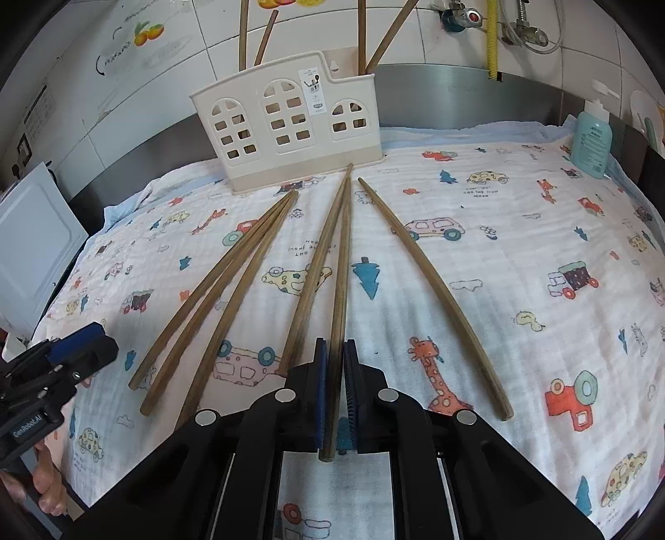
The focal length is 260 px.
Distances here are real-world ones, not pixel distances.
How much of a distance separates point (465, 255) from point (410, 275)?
45 mm

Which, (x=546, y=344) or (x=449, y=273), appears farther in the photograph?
(x=449, y=273)

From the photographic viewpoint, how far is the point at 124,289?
218 millimetres

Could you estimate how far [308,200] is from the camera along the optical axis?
236mm

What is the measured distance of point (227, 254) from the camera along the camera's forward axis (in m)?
0.203

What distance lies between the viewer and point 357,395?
0.266 ft

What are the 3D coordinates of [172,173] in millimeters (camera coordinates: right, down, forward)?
(-279, -192, 354)

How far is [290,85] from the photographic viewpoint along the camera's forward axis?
192 millimetres

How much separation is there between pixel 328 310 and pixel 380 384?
2.71 inches

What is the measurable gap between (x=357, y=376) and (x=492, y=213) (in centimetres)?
18.1

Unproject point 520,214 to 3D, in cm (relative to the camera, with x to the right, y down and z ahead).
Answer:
(16.5, -6.0, 17.4)

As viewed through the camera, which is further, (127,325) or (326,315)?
(127,325)

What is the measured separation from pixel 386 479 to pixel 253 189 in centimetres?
30.2

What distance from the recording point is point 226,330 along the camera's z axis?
0.513 ft

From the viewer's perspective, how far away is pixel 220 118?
0.695 feet

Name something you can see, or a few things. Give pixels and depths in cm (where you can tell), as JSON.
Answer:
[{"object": "cartoon-print cloth", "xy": [478, 249], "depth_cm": 16.0}, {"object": "blue-green bottle", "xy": [592, 137]}, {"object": "white appliance", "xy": [33, 249]}, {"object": "cream utensil holder", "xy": [291, 133], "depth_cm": 23.4}]

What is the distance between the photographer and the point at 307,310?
0.498 feet

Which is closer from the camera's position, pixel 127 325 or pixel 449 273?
pixel 449 273
